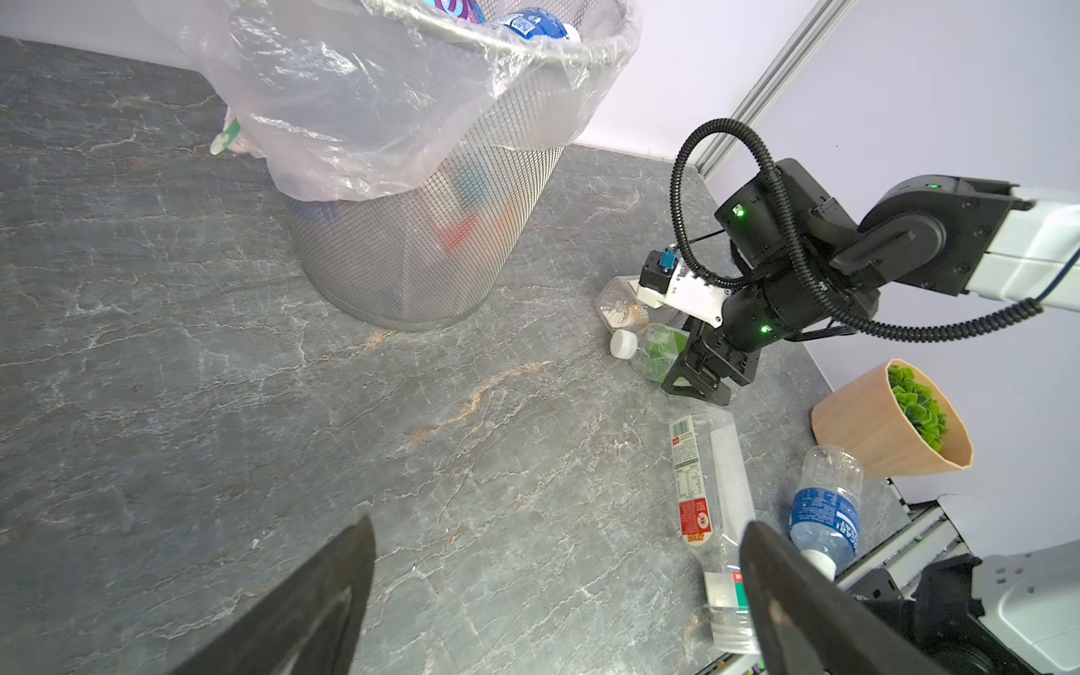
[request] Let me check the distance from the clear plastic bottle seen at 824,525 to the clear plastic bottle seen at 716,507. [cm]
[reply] about 15 centimeters
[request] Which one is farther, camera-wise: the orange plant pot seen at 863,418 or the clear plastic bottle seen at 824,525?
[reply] the orange plant pot
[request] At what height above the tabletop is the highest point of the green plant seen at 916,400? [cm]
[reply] about 13 centimeters
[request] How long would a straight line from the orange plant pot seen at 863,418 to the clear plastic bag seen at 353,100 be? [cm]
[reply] about 62 centimeters
